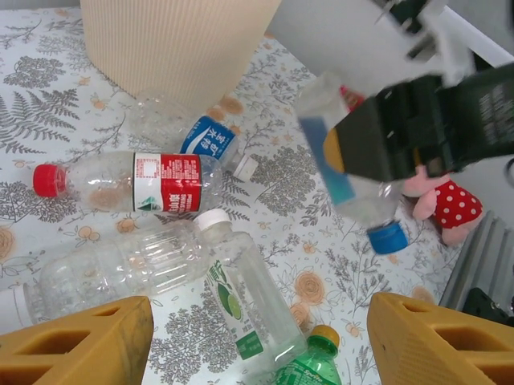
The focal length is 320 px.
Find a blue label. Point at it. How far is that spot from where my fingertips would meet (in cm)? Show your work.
Where the fingertips would meet: pixel (260, 310), depth ~ 9.3 cm
Blue label: pixel (210, 138), depth ~ 36.6 cm
Forward = object depth - fingertip depth = 36.6 - 9.3 = 27.3 cm
Right of the fingertips ~ -5.2 cm
Down from the fingertips ~ -9.8 cm
Distance = sqrt(forward**2 + right**2 + down**2) = sqrt(27.3**2 + (-5.2)**2 + (-9.8)**2) = 29.5 cm
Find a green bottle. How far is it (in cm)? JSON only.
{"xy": [313, 368], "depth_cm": 27.8}
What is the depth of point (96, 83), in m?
0.43
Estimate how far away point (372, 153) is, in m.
0.22
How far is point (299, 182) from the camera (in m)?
0.47
